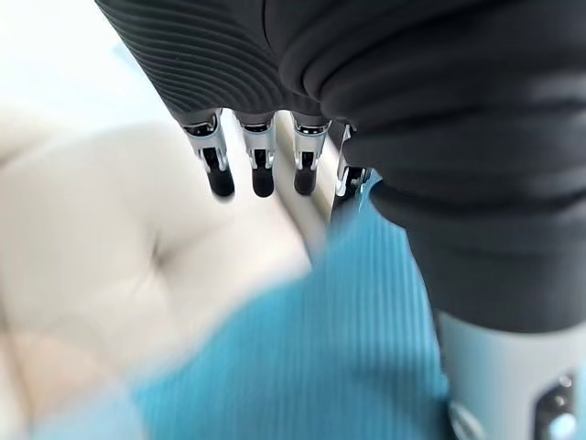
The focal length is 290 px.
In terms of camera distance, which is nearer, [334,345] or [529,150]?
[529,150]

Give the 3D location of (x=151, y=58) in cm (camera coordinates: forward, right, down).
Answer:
(7.9, -4.1, -4.9)

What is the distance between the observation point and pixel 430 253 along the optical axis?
0.208 ft

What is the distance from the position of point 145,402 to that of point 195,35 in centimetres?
10.8

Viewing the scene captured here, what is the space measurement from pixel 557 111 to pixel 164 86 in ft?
0.32

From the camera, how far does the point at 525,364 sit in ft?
0.20

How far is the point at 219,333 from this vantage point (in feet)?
0.33

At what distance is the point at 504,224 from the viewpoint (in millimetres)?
50

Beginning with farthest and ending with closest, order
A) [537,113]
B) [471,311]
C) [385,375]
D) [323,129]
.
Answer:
[323,129], [385,375], [471,311], [537,113]

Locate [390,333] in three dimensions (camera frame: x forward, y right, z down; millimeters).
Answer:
(87, 28, 29)

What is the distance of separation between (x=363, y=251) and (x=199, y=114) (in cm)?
7.7

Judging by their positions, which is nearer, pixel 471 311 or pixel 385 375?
pixel 471 311

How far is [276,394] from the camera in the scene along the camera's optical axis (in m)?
0.09

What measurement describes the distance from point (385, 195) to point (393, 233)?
0.124ft

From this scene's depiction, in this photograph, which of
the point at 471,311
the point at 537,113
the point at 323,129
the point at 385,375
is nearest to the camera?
the point at 537,113

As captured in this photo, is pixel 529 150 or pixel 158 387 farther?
pixel 158 387

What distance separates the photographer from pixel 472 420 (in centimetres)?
6.9

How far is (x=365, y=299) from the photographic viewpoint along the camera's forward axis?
9.3cm

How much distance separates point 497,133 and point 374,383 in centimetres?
7.2

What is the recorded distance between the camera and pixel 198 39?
2.77 inches

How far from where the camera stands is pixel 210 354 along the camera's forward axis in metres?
0.10

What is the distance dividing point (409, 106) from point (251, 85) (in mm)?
51

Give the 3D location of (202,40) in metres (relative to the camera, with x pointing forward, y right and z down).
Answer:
(0.071, -0.024, -0.048)
